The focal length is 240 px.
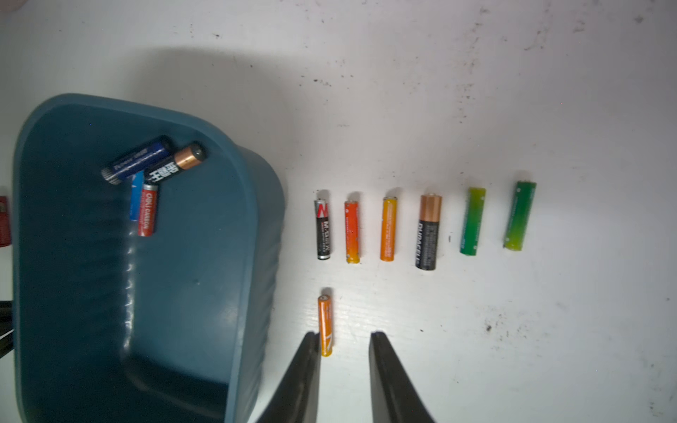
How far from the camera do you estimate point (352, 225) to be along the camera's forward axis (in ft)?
0.558

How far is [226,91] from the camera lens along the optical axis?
184 millimetres

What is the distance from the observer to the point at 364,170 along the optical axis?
17.3 centimetres

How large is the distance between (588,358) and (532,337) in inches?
1.45

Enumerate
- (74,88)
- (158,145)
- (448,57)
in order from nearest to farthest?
(448,57), (158,145), (74,88)

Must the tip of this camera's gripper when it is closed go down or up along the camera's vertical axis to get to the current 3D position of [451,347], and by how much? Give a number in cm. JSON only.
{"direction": "down", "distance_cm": 4.4}

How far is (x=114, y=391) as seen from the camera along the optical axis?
0.205 meters

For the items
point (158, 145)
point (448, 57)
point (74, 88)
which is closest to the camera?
point (448, 57)

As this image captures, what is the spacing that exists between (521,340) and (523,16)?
0.659 feet

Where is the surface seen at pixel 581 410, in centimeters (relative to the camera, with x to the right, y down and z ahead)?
(17.2, 13.1, 16.7)

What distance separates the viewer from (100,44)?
0.648ft

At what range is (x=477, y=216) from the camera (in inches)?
6.17

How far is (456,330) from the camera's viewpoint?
0.175 meters

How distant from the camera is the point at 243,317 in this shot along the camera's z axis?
127mm

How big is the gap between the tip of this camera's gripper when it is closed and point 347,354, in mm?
111

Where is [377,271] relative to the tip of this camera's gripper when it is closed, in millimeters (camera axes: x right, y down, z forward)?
(30, -8, 84)

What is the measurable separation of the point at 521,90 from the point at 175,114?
8.14 inches

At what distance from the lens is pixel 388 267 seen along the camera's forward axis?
178 millimetres

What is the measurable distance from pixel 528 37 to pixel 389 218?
137 mm

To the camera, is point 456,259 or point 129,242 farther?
point 129,242

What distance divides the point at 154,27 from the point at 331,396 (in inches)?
12.30

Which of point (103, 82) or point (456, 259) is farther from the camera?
point (103, 82)

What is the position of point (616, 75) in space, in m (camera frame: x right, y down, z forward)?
(0.169, -0.076, 0.143)

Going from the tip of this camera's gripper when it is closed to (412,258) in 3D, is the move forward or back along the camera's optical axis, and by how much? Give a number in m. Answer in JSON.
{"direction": "forward", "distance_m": 0.079}

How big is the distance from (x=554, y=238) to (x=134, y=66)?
339 mm

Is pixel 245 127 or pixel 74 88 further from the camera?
pixel 74 88

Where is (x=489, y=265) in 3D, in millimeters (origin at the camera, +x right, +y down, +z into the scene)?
(106, 36, 166)
